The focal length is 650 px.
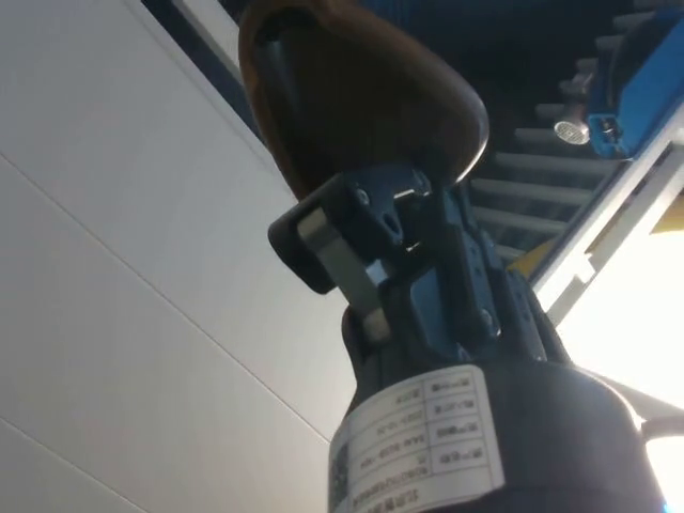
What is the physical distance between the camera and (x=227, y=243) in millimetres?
1406

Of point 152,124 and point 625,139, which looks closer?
point 152,124

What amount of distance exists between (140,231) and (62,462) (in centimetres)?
47.7

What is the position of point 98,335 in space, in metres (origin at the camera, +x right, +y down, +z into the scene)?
(-0.474, 0.129, 1.264)

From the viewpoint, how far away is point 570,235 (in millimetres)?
2714

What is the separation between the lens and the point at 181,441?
4.795ft

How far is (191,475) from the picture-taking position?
4.945ft

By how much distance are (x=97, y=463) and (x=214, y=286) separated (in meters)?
0.43

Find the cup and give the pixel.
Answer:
(352,96)

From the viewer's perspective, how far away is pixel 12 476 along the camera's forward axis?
1.20m

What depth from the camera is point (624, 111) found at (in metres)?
2.26

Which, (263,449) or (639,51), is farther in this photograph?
(639,51)

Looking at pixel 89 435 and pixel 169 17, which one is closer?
pixel 89 435

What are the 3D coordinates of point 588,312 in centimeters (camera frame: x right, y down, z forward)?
(105.0, 19.2, 281.3)

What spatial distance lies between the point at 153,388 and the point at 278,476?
48.5 centimetres

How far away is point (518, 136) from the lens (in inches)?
135.01

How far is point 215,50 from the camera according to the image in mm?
1692

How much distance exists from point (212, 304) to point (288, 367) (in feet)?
0.96
